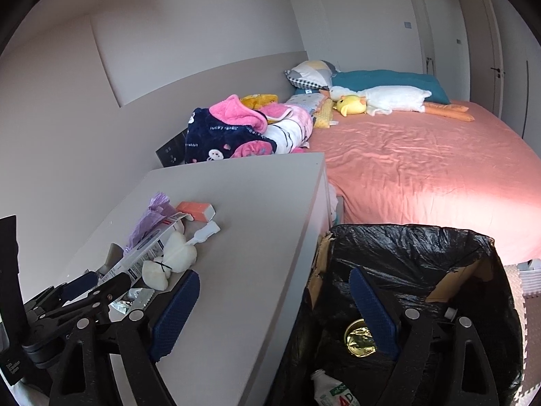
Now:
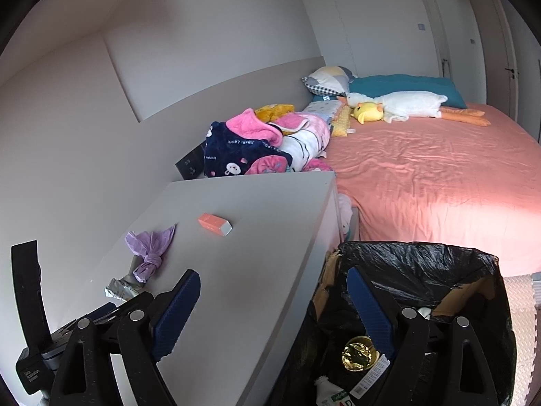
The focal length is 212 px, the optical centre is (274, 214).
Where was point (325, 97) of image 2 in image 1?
[307, 91]
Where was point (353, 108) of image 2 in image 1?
[335, 101]
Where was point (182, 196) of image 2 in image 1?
[162, 183]
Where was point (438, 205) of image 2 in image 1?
[424, 194]
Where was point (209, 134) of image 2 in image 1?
[191, 120]
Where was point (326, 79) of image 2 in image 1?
[309, 73]
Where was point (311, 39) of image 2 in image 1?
[295, 34]
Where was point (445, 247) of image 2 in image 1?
[441, 229]
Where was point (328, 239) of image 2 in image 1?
[320, 223]
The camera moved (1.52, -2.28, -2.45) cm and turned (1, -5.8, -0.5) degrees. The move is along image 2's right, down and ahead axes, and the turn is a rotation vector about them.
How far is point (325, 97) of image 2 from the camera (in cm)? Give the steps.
In image 1: (307, 91)
Lens distortion: too large to triangulate
Depth ≈ 158.1 cm
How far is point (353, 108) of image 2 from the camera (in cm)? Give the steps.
In image 1: (335, 101)
Lens distortion: too large to triangulate
Depth ≈ 136.6 cm
